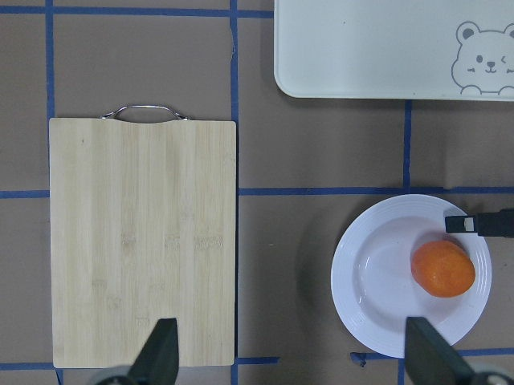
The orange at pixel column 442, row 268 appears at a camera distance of 18.3 inches.
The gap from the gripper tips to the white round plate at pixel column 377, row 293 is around 15.9 inches.
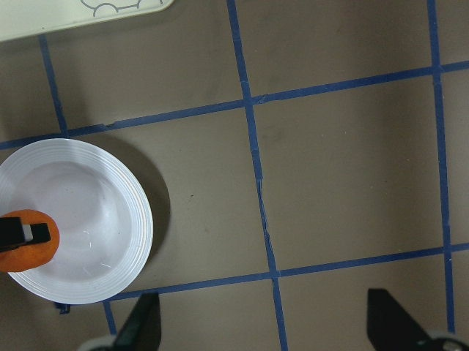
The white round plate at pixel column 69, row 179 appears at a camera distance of 17.7 inches.
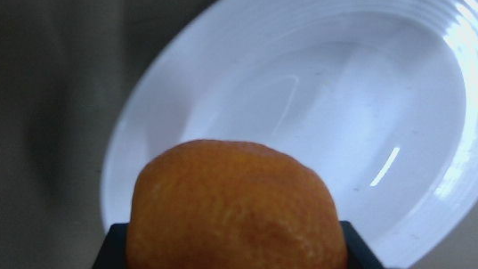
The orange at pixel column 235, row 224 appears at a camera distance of 4.4 inches.
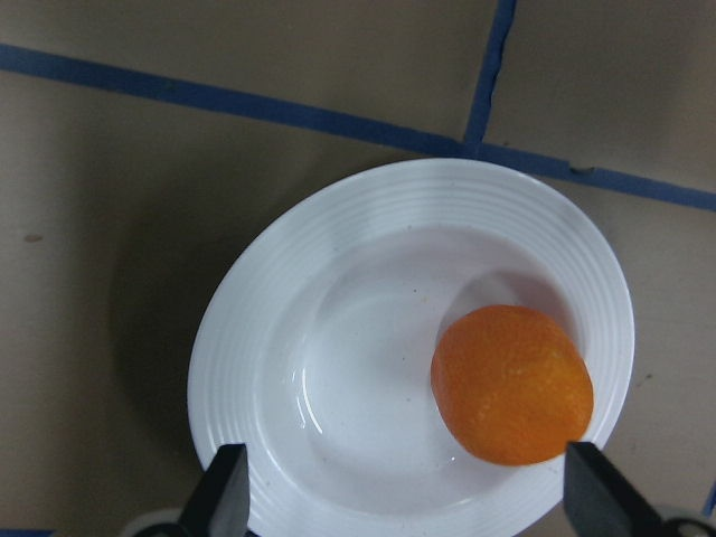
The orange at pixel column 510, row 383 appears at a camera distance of 8.6 inches.
